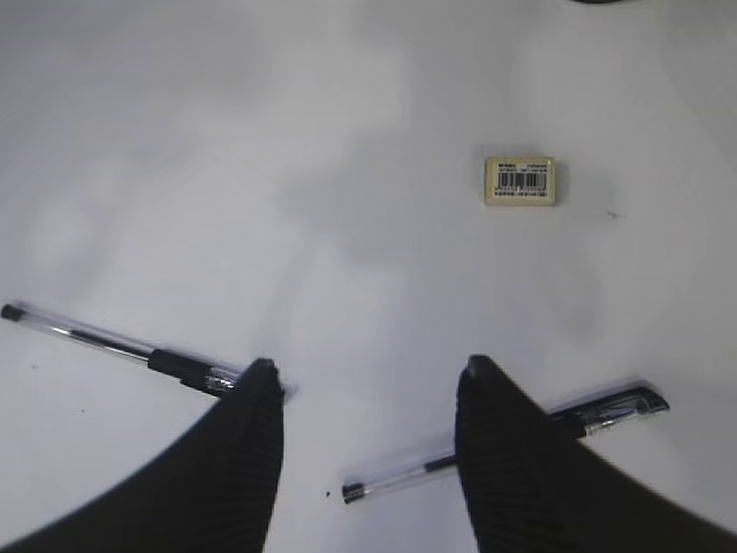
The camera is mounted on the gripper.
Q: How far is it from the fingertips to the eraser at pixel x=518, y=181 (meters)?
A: approximately 0.177 meters
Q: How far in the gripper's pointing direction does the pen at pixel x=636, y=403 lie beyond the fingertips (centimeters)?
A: approximately 10.2 centimeters
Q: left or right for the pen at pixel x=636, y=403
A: right
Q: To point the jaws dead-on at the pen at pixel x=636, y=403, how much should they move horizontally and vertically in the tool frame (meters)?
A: 0.123 meters right; 0.093 meters down
